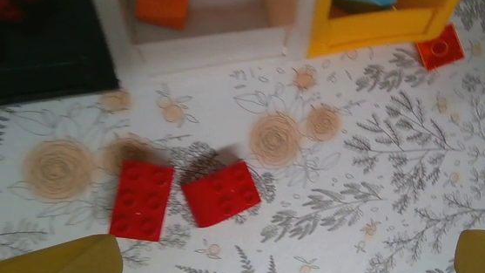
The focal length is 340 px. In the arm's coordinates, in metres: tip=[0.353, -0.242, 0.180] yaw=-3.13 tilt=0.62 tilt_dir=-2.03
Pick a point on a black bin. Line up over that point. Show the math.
Black bin: at (43, 44)
Spot straight below the gripper: (221, 193)
Error right in the image ~ -0.113 m
Error up in the image ~ 0.098 m
Image right, in the arm's axes = (cos(yaw), sin(yaw)) = (cos(-3.13), sin(-3.13)) = (-1.000, -0.012)
Image up, in the arm's axes = (-sin(yaw), cos(yaw)) = (0.012, -1.000)
Move = error right * image right + error up * image up = -0.113 * (-1.000, -0.012) + 0.098 * (0.012, -1.000) = (0.114, -0.097) m
Goal = tip + move = (0.353, -0.242) + (0.114, -0.097) = (0.467, -0.339) m
Distance to move = sqrt(0.114**2 + (-0.097)**2) = 0.150 m
Lined up to begin with (within 0.02 m)? 0.150 >= 0.02, so no
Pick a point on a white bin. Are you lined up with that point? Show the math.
White bin: at (209, 53)
Spot straight below the gripper: (221, 193)
Error right in the image ~ -0.011 m
Error up in the image ~ 0.088 m
Image right, in the arm's axes = (cos(yaw), sin(yaw)) = (cos(-3.13), sin(-3.13)) = (-1.000, -0.012)
Image up, in the arm's axes = (-sin(yaw), cos(yaw)) = (0.012, -1.000)
Move = error right * image right + error up * image up = -0.011 * (-1.000, -0.012) + 0.088 * (0.012, -1.000) = (0.012, -0.088) m
Goal = tip + move = (0.353, -0.242) + (0.012, -0.088) = (0.365, -0.330) m
Distance to move = sqrt(0.012**2 + (-0.088)**2) = 0.089 m
Lined up (within 0.02 m)? 0.089 >= 0.02, so no
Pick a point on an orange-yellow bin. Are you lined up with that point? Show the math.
Orange-yellow bin: at (374, 30)
Spot straight below the gripper: (221, 193)
Error right in the image ~ 0.107 m
Error up in the image ~ 0.115 m
Image right, in the arm's axes = (cos(yaw), sin(yaw)) = (cos(-3.13), sin(-3.13)) = (-1.000, -0.012)
Image up, in the arm's axes = (-sin(yaw), cos(yaw)) = (0.012, -1.000)
Move = error right * image right + error up * image up = 0.107 * (-1.000, -0.012) + 0.115 * (0.012, -1.000) = (-0.106, -0.116) m
Goal = tip + move = (0.353, -0.242) + (-0.106, -0.116) = (0.247, -0.358) m
Distance to move = sqrt((-0.106)**2 + (-0.116)**2) = 0.157 m
Lined up (within 0.02 m)? 0.157 >= 0.02, so no
